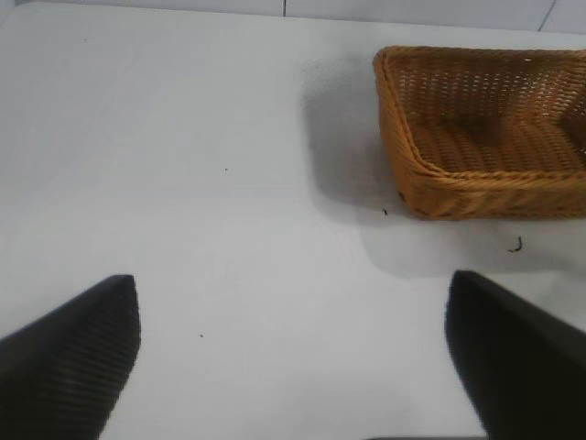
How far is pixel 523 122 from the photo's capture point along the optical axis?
55.5 centimetres

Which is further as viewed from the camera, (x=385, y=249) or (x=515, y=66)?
(x=515, y=66)

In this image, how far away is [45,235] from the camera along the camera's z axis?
1.383 ft

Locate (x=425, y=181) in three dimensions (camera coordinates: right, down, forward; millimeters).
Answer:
(103, -21, 384)

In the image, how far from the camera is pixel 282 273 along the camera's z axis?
0.418 metres

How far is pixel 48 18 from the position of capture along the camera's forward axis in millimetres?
626

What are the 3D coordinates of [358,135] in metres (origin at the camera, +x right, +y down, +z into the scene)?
(0.068, -0.082, 0.540)

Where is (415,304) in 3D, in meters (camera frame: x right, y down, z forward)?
(0.101, 0.084, 0.410)

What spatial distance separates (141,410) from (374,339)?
18.4 cm

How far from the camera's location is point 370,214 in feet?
1.536

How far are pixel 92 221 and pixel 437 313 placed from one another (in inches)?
12.53

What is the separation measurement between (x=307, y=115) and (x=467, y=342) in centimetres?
46.3

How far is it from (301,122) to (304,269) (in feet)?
0.647

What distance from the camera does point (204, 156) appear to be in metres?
0.498

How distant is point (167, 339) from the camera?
37.2cm

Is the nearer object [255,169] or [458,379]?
[458,379]

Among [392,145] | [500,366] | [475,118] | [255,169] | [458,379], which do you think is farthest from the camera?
[475,118]

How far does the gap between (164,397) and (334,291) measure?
6.23 inches

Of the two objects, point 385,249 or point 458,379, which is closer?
point 458,379

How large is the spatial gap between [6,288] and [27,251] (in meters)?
0.036

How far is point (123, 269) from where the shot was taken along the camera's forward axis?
0.407 meters

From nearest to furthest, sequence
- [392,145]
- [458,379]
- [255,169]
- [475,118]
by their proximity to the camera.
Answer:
1. [458,379]
2. [392,145]
3. [255,169]
4. [475,118]

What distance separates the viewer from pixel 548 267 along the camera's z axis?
444mm
